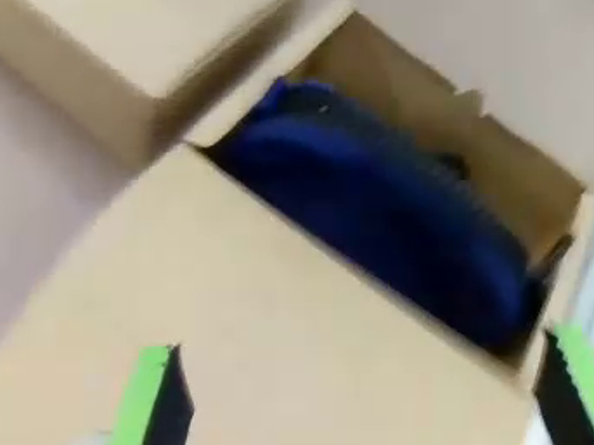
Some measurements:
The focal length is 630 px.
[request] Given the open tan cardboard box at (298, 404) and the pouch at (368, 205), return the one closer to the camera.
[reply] open tan cardboard box
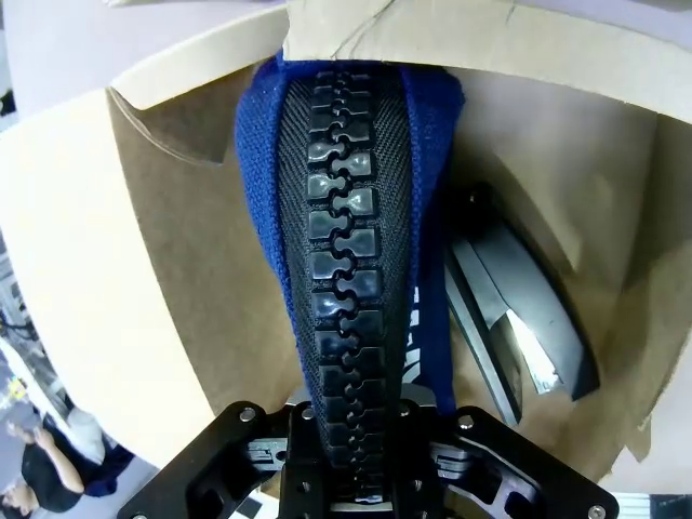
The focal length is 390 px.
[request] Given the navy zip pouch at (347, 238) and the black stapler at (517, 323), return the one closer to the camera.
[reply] navy zip pouch
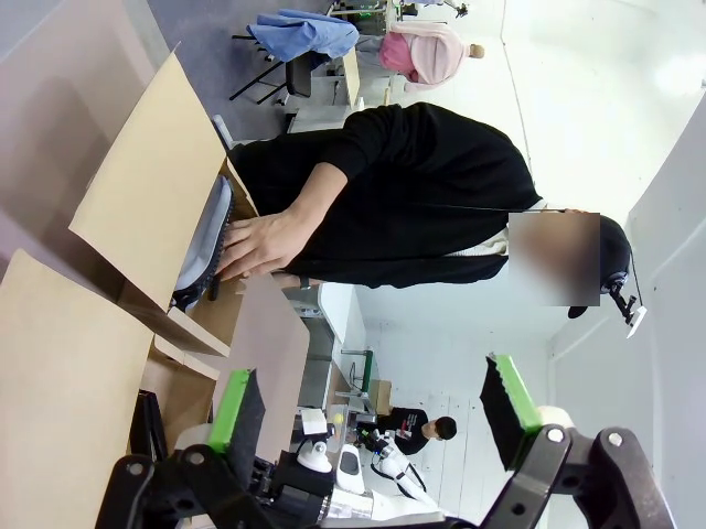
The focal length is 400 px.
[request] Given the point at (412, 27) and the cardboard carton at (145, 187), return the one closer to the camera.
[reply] cardboard carton at (145, 187)
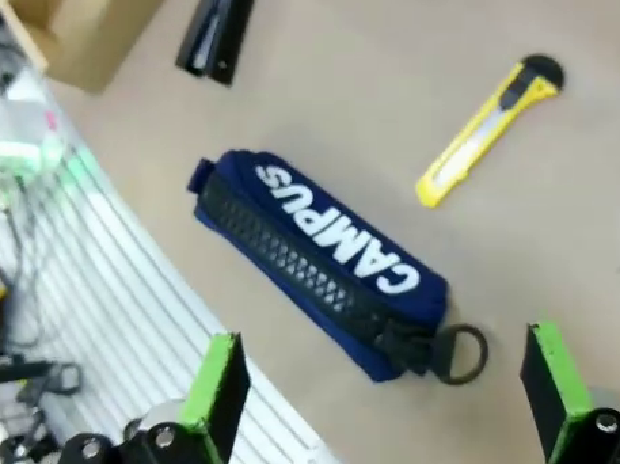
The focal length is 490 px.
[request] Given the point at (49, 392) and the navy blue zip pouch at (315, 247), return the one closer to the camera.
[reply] navy blue zip pouch at (315, 247)
